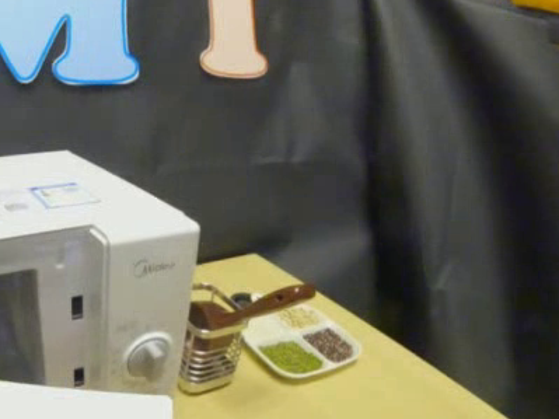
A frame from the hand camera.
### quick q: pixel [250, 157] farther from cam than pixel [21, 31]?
Yes.

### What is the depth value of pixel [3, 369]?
Roughly 0.366 meters.

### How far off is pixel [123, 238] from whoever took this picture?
Roughly 0.294 meters.

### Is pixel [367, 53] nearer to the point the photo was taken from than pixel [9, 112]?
No.

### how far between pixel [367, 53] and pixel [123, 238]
Roughly 0.938 meters.

